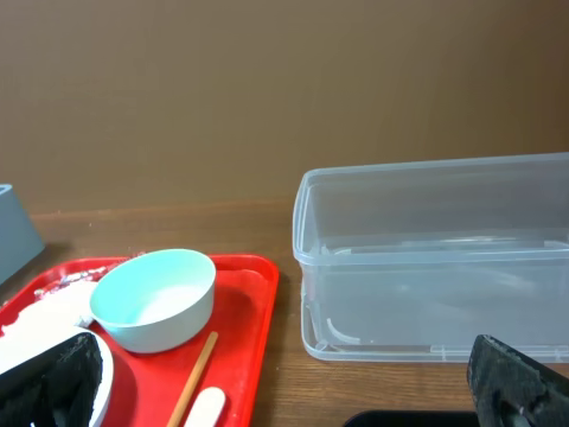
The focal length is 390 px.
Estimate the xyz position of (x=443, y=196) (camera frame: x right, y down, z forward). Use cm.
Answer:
(17.7, -1.9, 42.7)

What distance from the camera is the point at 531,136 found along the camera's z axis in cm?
54.0

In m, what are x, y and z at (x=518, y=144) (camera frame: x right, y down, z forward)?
(0.336, -0.100, 0.548)

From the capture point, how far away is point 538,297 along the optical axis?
0.283 meters

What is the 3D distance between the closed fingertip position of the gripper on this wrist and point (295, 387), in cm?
23.2

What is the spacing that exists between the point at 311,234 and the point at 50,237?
0.446 metres

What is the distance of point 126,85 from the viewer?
573mm

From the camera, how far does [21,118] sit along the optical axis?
616 mm

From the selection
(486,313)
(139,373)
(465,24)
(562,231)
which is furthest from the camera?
(465,24)

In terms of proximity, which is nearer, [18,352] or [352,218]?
[18,352]

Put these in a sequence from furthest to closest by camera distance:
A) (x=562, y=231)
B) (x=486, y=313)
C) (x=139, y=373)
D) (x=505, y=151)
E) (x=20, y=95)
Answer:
(x=20, y=95), (x=505, y=151), (x=562, y=231), (x=139, y=373), (x=486, y=313)

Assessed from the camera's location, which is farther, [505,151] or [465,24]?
[505,151]

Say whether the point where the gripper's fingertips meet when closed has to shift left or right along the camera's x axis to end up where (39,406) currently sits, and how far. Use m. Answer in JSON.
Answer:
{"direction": "left", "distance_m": 0.046}

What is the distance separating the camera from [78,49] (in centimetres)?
55.5

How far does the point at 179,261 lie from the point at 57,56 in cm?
39.5

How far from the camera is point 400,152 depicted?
0.574 m

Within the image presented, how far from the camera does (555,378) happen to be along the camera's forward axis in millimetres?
69

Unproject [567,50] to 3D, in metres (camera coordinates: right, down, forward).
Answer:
(0.361, -0.208, 0.485)

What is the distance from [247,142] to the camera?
594 mm

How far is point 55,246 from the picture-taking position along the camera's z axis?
56.7 cm

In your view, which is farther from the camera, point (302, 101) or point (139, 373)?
point (302, 101)

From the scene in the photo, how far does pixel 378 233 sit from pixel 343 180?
0.084 metres

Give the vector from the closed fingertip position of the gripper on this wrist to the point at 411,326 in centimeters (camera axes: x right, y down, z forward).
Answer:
(10.4, 5.8, 21.8)

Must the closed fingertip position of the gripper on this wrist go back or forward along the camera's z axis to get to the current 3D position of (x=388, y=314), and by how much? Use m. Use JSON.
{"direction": "forward", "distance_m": 0.215}

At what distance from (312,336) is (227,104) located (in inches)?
14.60

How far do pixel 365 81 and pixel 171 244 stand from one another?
352 millimetres

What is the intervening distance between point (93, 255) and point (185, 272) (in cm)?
20.2
